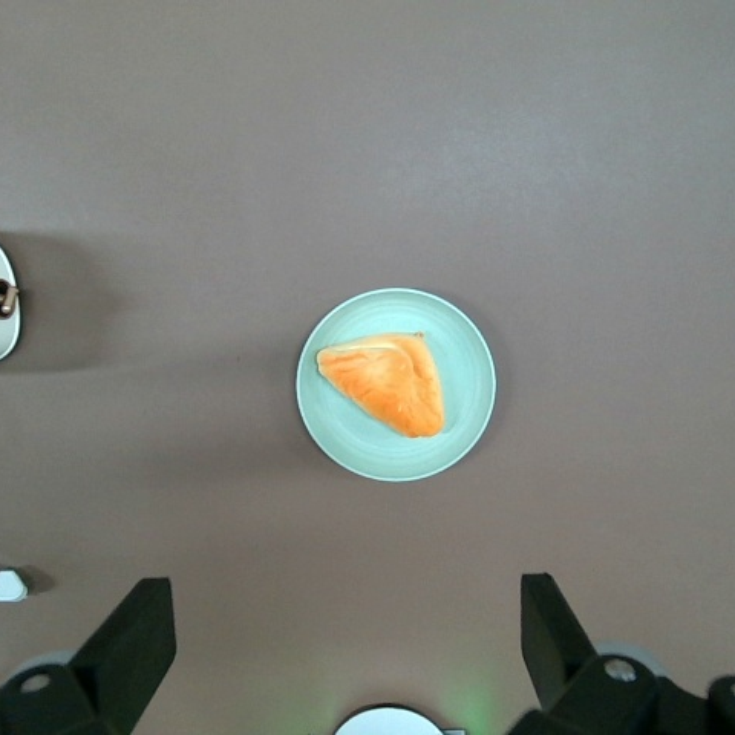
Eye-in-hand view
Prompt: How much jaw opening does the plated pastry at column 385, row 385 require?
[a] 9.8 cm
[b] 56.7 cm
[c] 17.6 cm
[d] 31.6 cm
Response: [a] 9.8 cm

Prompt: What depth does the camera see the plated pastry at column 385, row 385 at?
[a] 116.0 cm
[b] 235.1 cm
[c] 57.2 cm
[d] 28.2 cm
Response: [c] 57.2 cm

